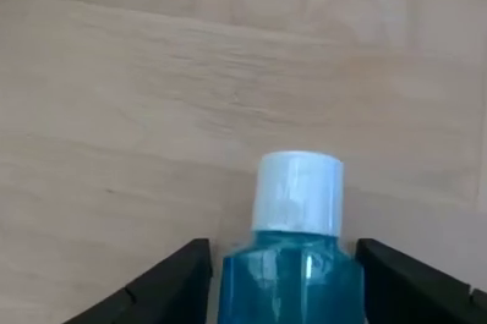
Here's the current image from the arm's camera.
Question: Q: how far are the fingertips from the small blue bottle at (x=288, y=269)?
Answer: roughly 23 mm

